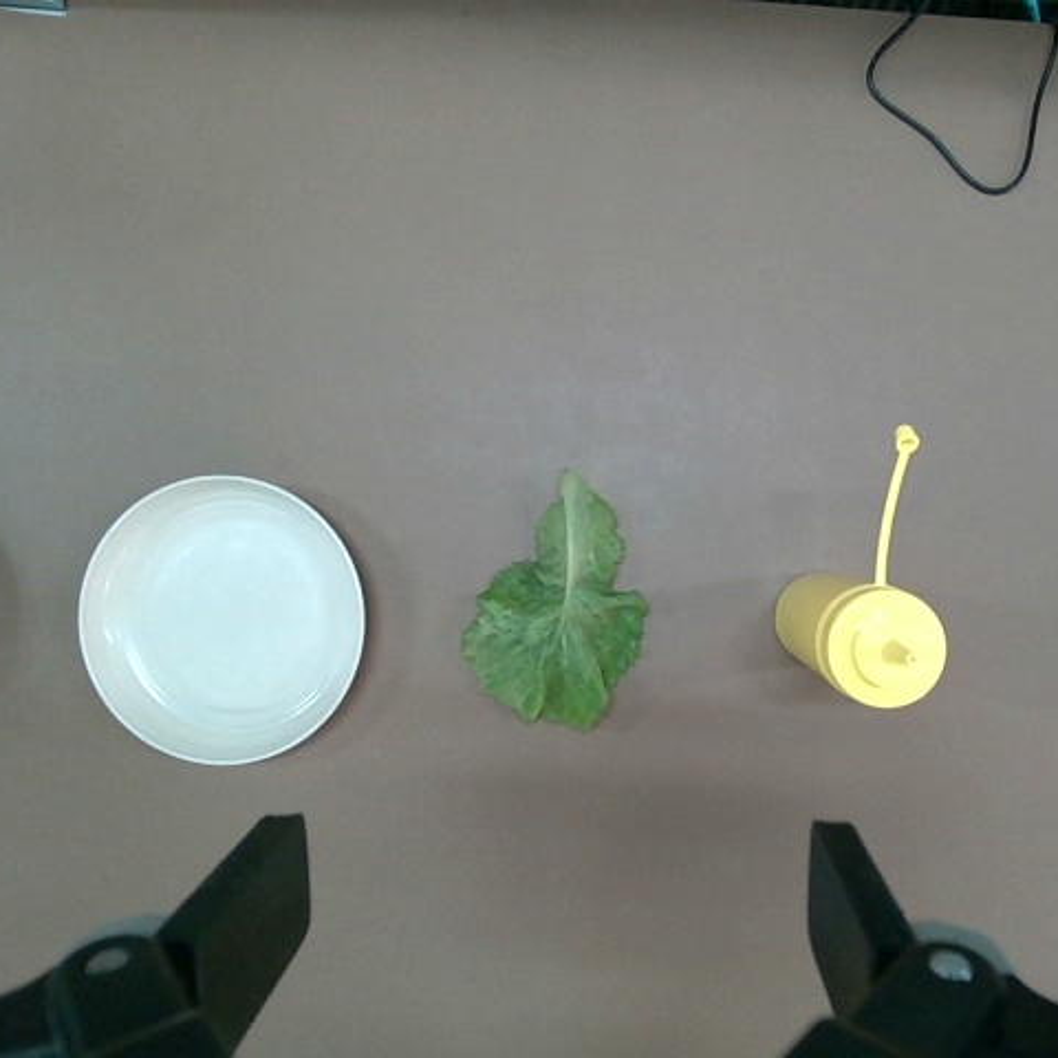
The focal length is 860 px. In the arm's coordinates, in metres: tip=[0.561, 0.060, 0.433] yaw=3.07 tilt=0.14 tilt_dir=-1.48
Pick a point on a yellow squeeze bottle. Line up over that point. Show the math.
Yellow squeeze bottle: pixel (865, 640)
Spot straight below the gripper: (616, 635)
Gap right in the picture ≈ 0.129 m
Gap up in the picture ≈ 0.011 m
Picture right, in the arm's axes = (cos(yaw), sin(yaw)) = (cos(3.07), sin(3.07)) = (-0.997, 0.072)
Picture up, in the arm's axes = (-sin(yaw), cos(yaw)) = (-0.072, -0.997)
Move = gap right * picture right + gap up * picture up = 0.129 * (-0.997, 0.072) + 0.011 * (-0.072, -0.997) = (-0.129, -0.002) m
Goal = tip + move = (0.561, 0.060) + (-0.129, -0.002) = (0.432, 0.058) m
Distance to move = sqrt((-0.129)^2 + (-0.002)^2) = 0.129 m
Lined up already (within 0.02 m)? 0.129 >= 0.02, so no
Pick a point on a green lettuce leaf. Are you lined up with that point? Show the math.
Green lettuce leaf: pixel (558, 629)
Spot straight below the gripper: (616, 635)
Gap right in the picture ≈ -0.038 m
Gap up in the picture ≈ 0.005 m
Picture right, in the arm's axes = (cos(yaw), sin(yaw)) = (cos(3.07), sin(3.07)) = (-0.997, 0.072)
Picture up, in the arm's axes = (-sin(yaw), cos(yaw)) = (-0.072, -0.997)
Move = gap right * picture right + gap up * picture up = -0.038 * (-0.997, 0.072) + 0.005 * (-0.072, -0.997) = (0.038, -0.008) m
Goal = tip + move = (0.561, 0.060) + (0.038, -0.008) = (0.599, 0.052) m
Distance to move = sqrt(0.038^2 + (-0.008)^2) = 0.039 m
Lined up (within 0.02 m)? 0.039 >= 0.02, so no
